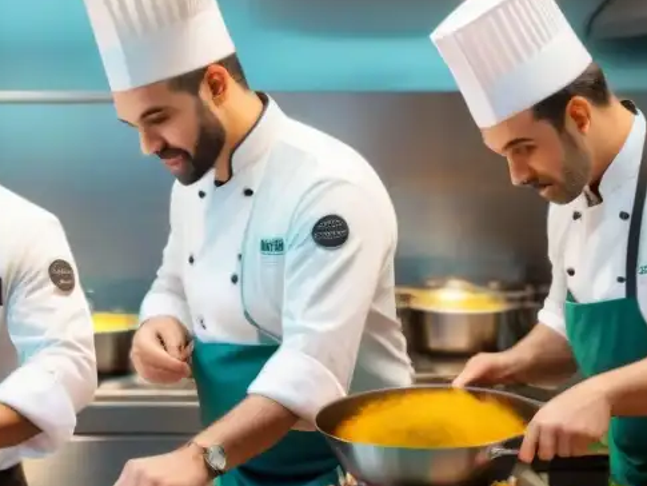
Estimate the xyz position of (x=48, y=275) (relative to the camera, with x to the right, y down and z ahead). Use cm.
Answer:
(-54, 6, 235)

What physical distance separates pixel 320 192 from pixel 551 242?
0.63m

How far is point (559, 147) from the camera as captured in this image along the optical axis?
7.54 ft

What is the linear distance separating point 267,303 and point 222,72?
1.51 feet

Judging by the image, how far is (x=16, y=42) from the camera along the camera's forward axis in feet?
13.3

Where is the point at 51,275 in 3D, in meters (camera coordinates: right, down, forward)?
(-0.54, 0.06, 2.35)

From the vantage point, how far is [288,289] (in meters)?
2.22

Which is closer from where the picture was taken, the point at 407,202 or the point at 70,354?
the point at 70,354

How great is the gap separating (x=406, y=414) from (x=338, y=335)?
268mm

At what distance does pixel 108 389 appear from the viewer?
11.1 feet

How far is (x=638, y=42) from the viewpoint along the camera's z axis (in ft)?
13.7

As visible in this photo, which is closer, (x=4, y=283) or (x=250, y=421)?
(x=250, y=421)

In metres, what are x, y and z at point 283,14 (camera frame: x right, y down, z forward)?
(-0.14, -0.78, 4.11)

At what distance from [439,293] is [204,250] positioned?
1.53 meters

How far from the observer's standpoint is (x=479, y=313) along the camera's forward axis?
142 inches

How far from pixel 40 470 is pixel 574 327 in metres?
1.62

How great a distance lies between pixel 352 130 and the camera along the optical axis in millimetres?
4131

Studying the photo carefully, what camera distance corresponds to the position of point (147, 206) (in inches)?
163

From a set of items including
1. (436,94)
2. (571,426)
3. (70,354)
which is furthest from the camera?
(436,94)

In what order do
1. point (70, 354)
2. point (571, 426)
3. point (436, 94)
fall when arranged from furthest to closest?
1. point (436, 94)
2. point (70, 354)
3. point (571, 426)

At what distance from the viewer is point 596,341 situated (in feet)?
8.01

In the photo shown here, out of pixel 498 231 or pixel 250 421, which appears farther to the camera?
pixel 498 231

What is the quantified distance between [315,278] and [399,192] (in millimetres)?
2032
